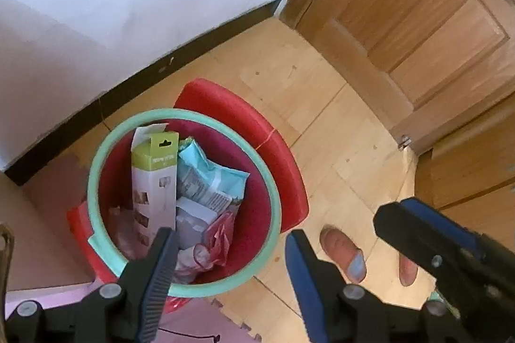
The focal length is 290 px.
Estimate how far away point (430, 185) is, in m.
1.118
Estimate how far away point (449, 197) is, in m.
0.979
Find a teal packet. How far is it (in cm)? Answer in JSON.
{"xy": [205, 182], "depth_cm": 42.1}
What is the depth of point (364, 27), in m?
1.077
